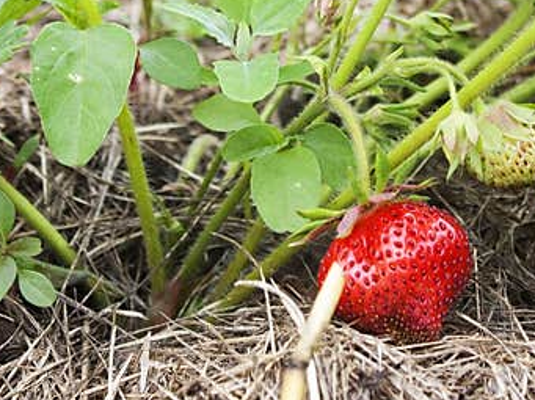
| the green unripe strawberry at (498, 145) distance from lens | 41.1 cm |
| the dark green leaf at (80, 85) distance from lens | 39.9 cm |
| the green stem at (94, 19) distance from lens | 41.2 cm |
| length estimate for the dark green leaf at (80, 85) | 2.8 cm |
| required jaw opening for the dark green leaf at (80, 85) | 1.9 cm |
